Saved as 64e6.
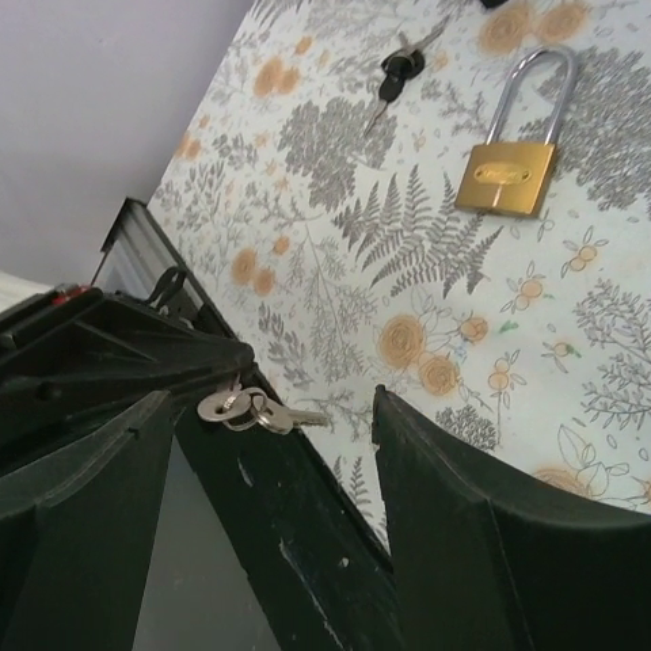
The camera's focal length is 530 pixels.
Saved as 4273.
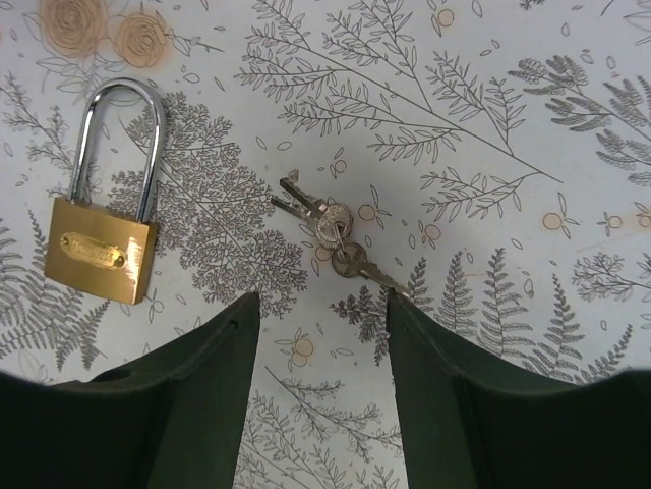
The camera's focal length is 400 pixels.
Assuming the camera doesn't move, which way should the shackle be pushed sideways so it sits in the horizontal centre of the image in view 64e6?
Left
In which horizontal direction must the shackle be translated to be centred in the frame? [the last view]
Right
